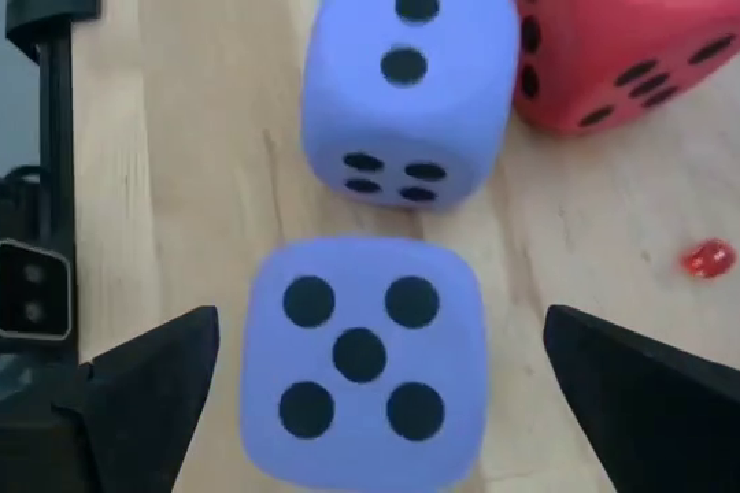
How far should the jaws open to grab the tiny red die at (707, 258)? ~16 millimeters
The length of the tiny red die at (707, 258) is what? ~23 millimeters
